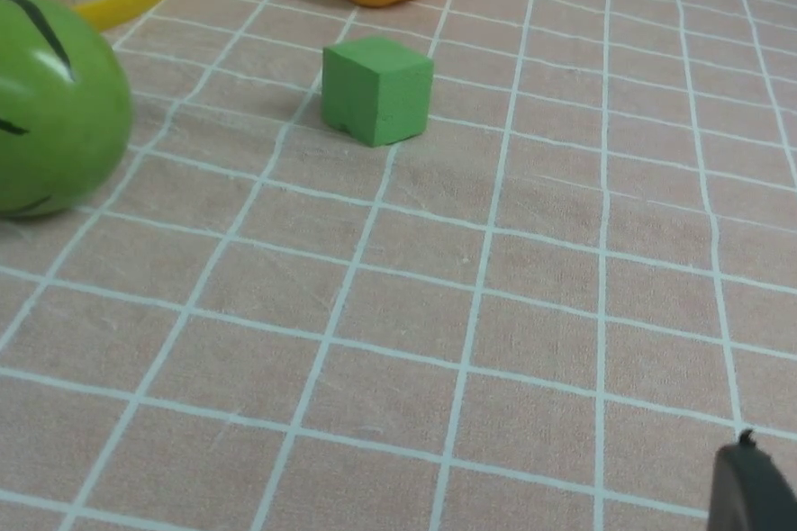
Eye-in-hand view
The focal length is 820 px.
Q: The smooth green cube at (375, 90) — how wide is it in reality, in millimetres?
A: 48
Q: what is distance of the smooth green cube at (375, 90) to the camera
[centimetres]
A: 34.0
